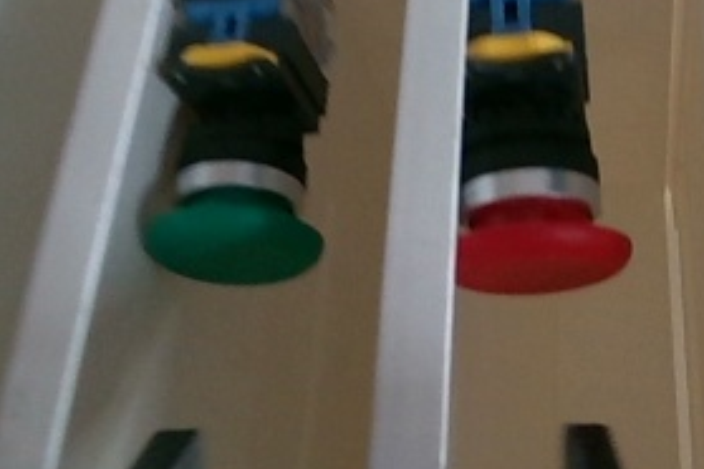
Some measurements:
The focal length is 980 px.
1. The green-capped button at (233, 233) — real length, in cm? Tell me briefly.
The maximum extent of the green-capped button at (233, 233) is roughly 3.5 centimeters.
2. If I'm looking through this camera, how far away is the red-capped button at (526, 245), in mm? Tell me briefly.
Seen from the camera, the red-capped button at (526, 245) lies at a depth of 183 millimeters.
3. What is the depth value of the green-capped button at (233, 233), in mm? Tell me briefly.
From the lens, the green-capped button at (233, 233) is about 201 millimeters away.
